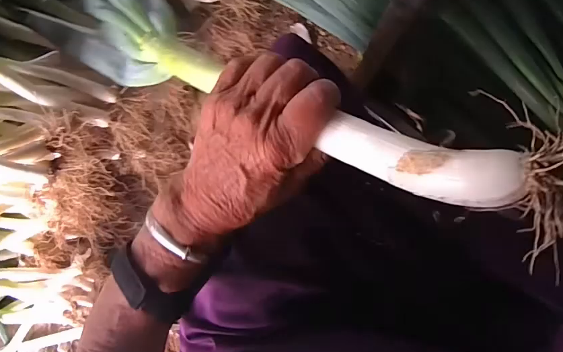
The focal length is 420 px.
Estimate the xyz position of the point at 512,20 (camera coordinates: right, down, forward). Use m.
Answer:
(0.234, -0.158, 0.355)

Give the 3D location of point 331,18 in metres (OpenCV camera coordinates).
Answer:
(0.062, -0.204, 0.508)

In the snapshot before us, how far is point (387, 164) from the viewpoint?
0.648 ft

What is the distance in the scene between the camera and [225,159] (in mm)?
242

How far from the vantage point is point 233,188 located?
0.244 m

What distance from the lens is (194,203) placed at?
0.847 feet

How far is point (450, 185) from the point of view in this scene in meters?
0.177

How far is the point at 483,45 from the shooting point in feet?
1.171

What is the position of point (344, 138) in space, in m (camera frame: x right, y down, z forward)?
(0.033, -0.020, 0.218)

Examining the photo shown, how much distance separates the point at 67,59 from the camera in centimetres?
60.1

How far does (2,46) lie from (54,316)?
1.662 feet

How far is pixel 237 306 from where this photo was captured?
361mm

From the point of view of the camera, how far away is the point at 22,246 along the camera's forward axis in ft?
2.222
